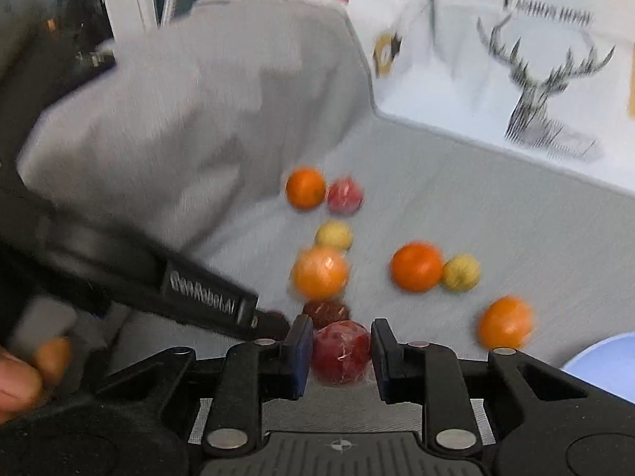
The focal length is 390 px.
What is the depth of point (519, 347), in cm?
21.4
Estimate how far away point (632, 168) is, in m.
0.351
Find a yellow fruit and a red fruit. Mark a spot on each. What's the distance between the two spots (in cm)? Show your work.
Yellow fruit: pixel (463, 273), depth ≈ 26.1 cm
Red fruit: pixel (341, 345), depth ≈ 15.0 cm
Difference across the image ≈ 8.6 cm
Depth difference = 26.1 − 15.0 = 11.1 cm
Straight-line distance = √(difference across the image² + depth difference²) = √(8.6² + 11.1²) = 14.0 cm
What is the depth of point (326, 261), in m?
0.261
